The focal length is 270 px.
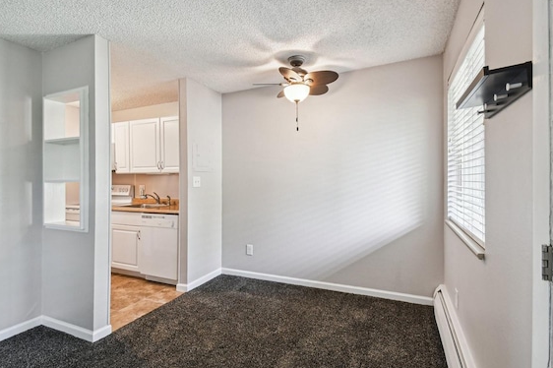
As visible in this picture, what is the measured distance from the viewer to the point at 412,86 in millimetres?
2648

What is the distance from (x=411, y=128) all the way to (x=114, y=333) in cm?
320

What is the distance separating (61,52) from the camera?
2.39 m

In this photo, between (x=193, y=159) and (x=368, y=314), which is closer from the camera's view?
(x=368, y=314)

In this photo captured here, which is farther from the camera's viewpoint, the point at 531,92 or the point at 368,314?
the point at 368,314

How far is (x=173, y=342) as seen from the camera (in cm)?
214

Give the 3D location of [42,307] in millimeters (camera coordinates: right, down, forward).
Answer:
(-2042, 1080, 2499)

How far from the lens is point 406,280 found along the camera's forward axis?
8.92 feet

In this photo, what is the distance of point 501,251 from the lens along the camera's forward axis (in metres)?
1.12

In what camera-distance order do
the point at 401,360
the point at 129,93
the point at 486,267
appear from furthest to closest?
the point at 129,93 > the point at 401,360 > the point at 486,267

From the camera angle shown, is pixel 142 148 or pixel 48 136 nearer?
pixel 48 136

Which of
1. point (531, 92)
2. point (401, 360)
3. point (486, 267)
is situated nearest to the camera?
point (531, 92)

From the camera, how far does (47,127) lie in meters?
2.49

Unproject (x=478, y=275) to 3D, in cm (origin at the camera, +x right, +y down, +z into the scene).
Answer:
(108, 48, 143)

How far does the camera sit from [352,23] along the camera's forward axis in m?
2.01

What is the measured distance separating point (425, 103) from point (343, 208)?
1.31 m

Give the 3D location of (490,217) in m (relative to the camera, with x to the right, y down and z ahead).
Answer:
(1.01, 0.16, 1.26)

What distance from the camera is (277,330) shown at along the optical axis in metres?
2.29

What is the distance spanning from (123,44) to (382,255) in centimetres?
311

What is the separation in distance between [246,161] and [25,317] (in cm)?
249

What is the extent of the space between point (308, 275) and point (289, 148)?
1496 millimetres

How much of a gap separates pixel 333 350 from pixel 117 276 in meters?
3.03

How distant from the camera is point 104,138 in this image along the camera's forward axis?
7.43 feet
